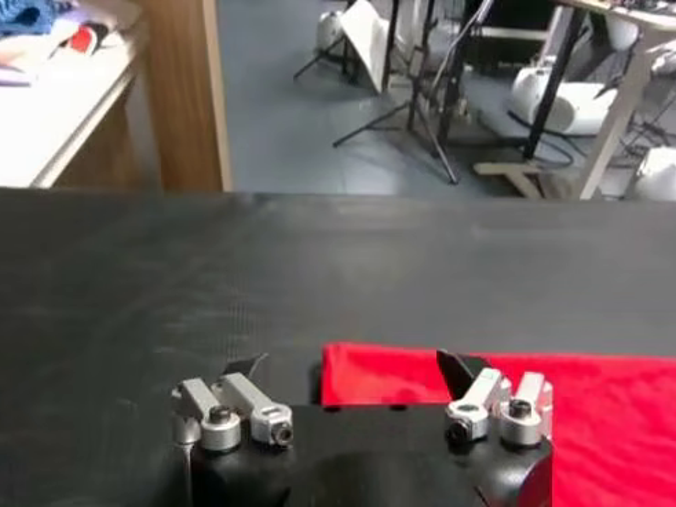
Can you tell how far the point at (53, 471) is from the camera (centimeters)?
19 centimeters

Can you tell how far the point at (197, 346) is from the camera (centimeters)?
25 centimeters

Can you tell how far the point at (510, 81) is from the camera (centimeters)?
330 centimeters

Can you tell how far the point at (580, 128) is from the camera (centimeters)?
251 centimeters

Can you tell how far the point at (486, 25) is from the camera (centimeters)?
338 centimeters

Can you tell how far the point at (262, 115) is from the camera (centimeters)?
247 centimeters

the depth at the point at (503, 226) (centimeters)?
36 centimeters

